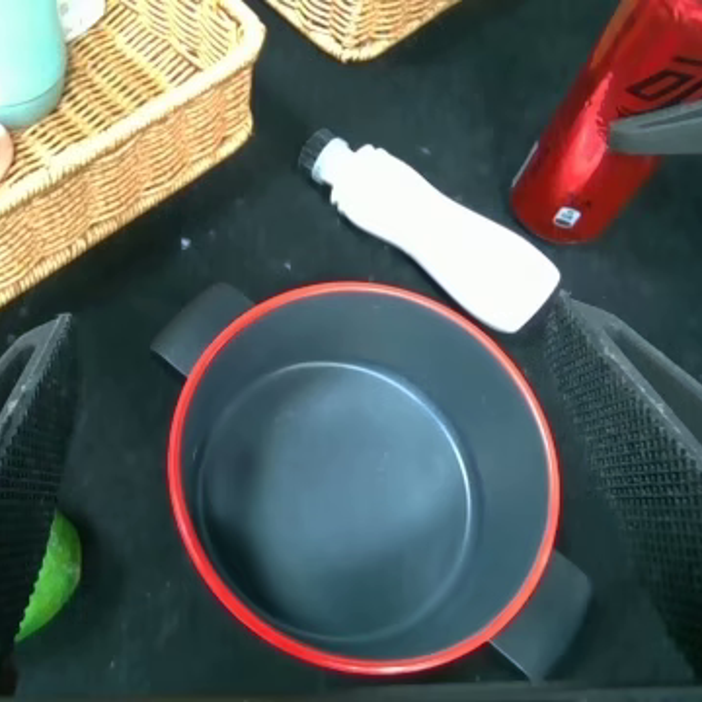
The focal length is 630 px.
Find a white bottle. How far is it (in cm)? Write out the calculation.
Location: (484, 264)
Opposite edges: (314, 134), (539, 308)
Size in pixels = √((539 − 314)² + (308 − 134)²) = 284 px
Actual size ≈ 15.0 cm
Distance from the camera = focal length × actual size ÷ size in pixels = 630 × 15.0 ÷ 284 = 33.3 cm
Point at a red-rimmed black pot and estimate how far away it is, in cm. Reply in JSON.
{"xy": [363, 455], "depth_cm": 30.2}
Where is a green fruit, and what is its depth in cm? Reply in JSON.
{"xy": [61, 564], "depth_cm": 23.5}
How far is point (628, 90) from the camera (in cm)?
27.1
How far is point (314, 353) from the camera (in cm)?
31.1
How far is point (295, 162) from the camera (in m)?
0.372
